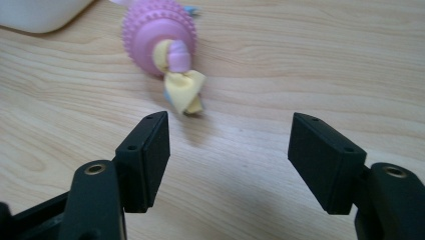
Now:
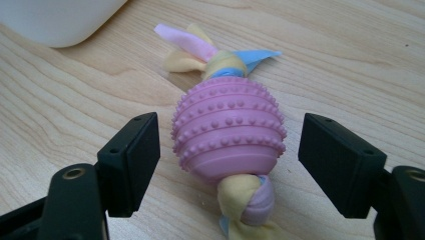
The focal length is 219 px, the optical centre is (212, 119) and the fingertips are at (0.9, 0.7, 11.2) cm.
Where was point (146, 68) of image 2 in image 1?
[108, 35]
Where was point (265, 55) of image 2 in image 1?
[189, 9]
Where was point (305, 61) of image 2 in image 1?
[220, 12]
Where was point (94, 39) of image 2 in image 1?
[69, 27]
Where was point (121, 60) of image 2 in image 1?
[90, 34]
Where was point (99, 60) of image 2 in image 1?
[73, 37]
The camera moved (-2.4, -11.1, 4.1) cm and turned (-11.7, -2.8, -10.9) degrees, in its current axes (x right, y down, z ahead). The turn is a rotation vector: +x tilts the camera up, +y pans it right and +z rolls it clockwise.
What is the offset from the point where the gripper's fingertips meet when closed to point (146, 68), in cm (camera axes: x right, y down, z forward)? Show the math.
Same point in image 1: (108, 35)
Lens distortion: small
Corrected for the turn = (108, 35) rotated by (11.7, 2.8, 10.9) degrees = (133, -39)
Disparity in y = -39 - 68 = -107 px
Pixels from centre = -39 - 119 = -158 px
Depth = (focal length · move down - pixels from centre · move ahead) / disparity = (219 · (-11.1) - (-158) · 4.1) / (-107) = (-2430.9 - (-647.8)) / (-107) = -1783.1 / (-107) = 16.7 cm
Right of the camera = (x - centre x) · depth / focal length = (146 - 212) · 16.7 / 219 = -5.0 cm
Down from the camera = (y - centre y) · depth / focal length = (68 - 119) · 16.7 / 219 = -3.9 cm
From the fingertips = (right, down, depth) - fingertips = (-5.0, -3.9, 16.7) - (0.9, 0.7, 11.2) = (-5.9, -4.6, 5.5) cm
Between the fingers? no
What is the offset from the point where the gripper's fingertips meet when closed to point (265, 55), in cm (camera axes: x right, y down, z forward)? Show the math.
Same point in image 1: (189, 9)
Lens distortion: small
Corrected for the turn = (189, 9) rotated by (11.7, 2.8, 10.9) degrees = (226, -56)
Disparity in y = -56 - 55 = -111 px
Pixels from centre = -56 - 119 = -175 px
Depth = (focal length · move down - pixels from centre · move ahead) / disparity = (219 · (-11.1) - (-175) · 4.1) / (-111) = (-2430.9 - (-717.5)) / (-111) = -1713.4 / (-111) = 15.4 cm
Right of the camera = (x - centre x) · depth / focal length = (265 - 212) · 15.4 / 219 = 3.7 cm
Down from the camera = (y - centre y) · depth / focal length = (55 - 119) · 15.4 / 219 = -4.5 cm
From the fingertips = (right, down, depth) - fingertips = (3.7, -4.5, 15.4) - (0.9, 0.7, 11.2) = (2.8, -5.2, 4.2) cm
Between the fingers? no
